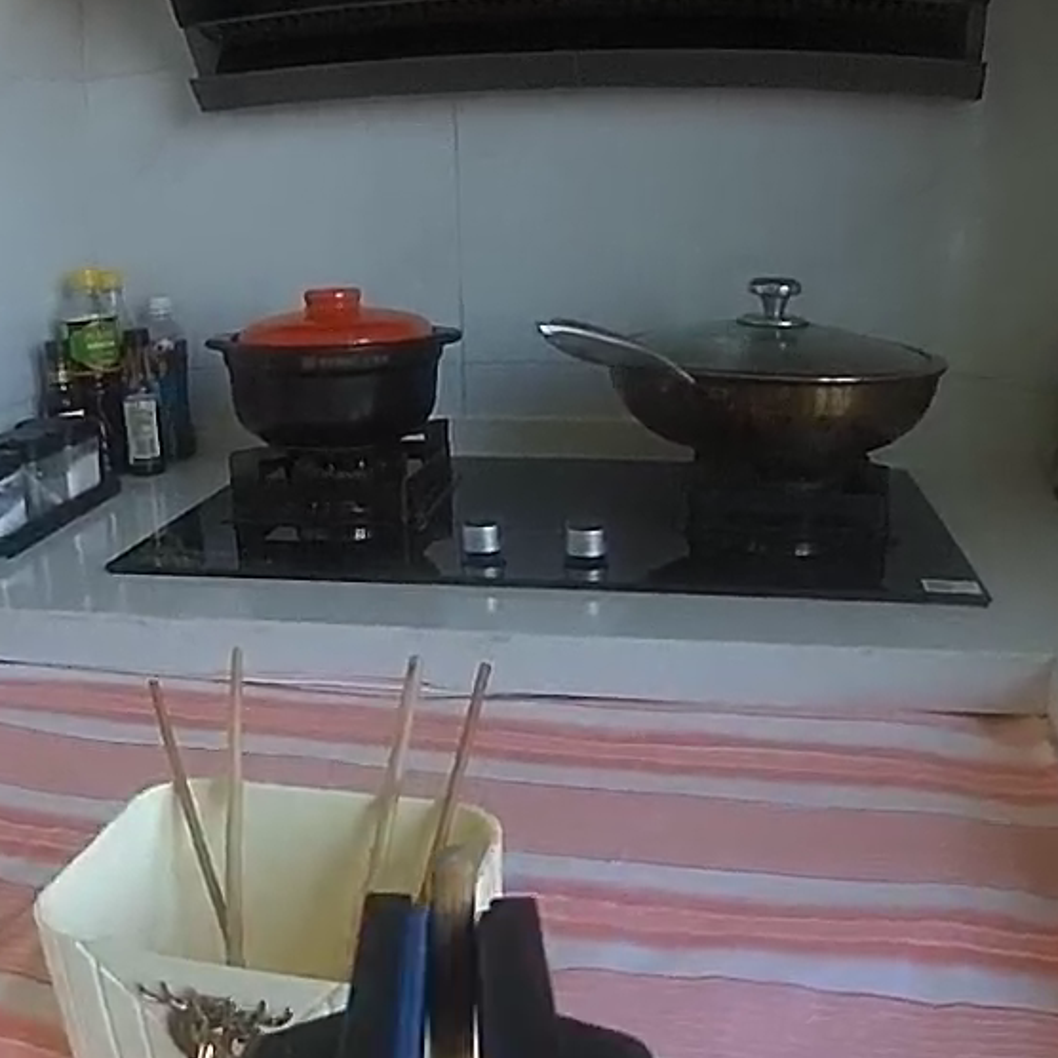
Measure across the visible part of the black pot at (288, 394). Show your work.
True size ≈ 19.9 cm
Edges: (231, 393), (436, 386)
Size in pixels = √((436 − 231)² + (393 − 386)²) = 205 px
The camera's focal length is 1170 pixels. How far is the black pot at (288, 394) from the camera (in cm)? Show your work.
Distance = focal length × true size ÷ size in pixels = 1170 × 19.9 ÷ 205 = 113.6 cm
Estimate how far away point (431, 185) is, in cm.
130.7
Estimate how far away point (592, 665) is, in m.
0.838
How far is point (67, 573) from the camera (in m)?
1.017
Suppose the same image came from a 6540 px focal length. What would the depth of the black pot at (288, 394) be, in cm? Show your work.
Distance = focal length × true size ÷ size in pixels = 6540 × 19.9 ÷ 205 = 634.9 cm
